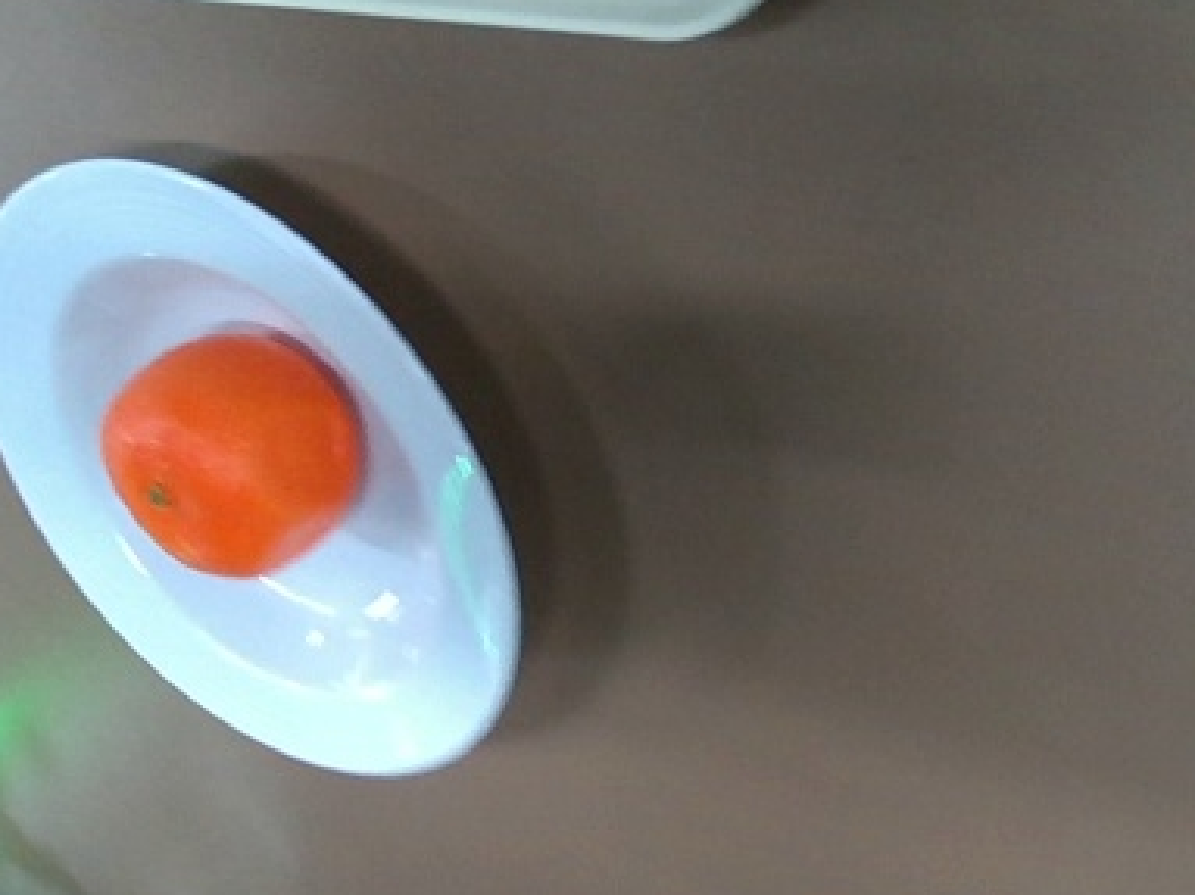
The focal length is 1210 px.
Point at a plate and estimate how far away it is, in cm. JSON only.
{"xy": [432, 665], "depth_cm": 38.6}
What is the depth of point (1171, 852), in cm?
32.1
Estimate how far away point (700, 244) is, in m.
0.297
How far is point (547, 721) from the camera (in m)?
0.419
